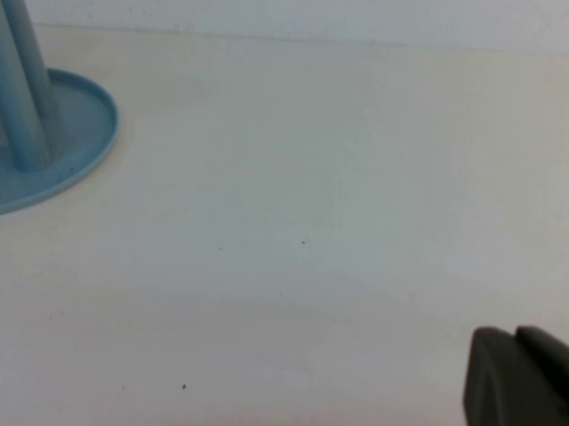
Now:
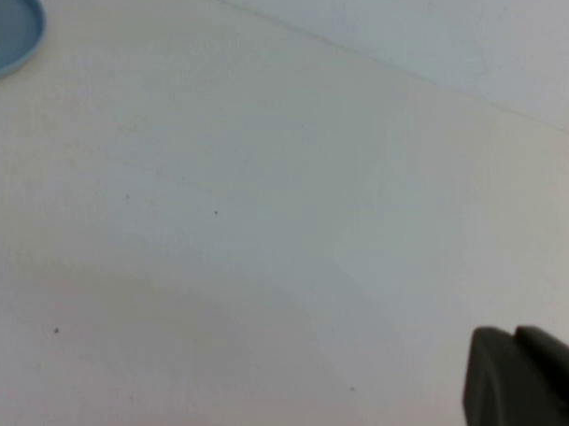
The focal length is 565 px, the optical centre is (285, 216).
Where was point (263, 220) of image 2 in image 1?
[353, 239]
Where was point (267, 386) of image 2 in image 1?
[393, 402]
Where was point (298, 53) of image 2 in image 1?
[351, 65]
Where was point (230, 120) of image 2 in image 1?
[300, 151]
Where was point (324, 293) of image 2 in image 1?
[430, 297]
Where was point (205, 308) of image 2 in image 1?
[316, 338]
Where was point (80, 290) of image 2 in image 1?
[201, 346]
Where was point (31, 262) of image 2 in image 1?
[153, 330]
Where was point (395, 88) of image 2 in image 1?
[457, 69]
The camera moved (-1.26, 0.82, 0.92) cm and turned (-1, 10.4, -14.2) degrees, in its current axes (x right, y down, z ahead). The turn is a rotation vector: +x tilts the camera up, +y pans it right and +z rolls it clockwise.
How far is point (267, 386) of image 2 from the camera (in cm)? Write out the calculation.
Same point in image 1: (393, 402)
Lens distortion: small
With the camera's turn undone = (393, 402) rotated by (1, -10.4, 14.2) degrees = (243, 397)
Shift in x = 243 - 267 = -24 px
Pixels from centre = 243 - 285 = -42 px
Depth = (focal length · move right - pixels from centre · move ahead) / shift = (565 · (-1.26) - (-42) · 0.92) / (-24) = (-711.9 - (-38.64)) / (-24) = -673.26 / (-24) = 28.1 cm
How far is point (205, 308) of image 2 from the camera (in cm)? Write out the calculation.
Same point in image 1: (316, 338)
Lens distortion: small
With the camera's turn undone = (316, 338) rotated by (1, -10.4, 14.2) degrees = (184, 320)
Shift in x = 184 - 205 = -21 px
Pixels from centre = 184 - 285 = -101 px
Depth = (focal length · move right - pixels from centre · move ahead) / shift = (565 · (-1.26) - (-101) · 0.92) / (-21) = (-711.9 - (-92.92)) / (-21) = -618.98 / (-21) = 29.5 cm
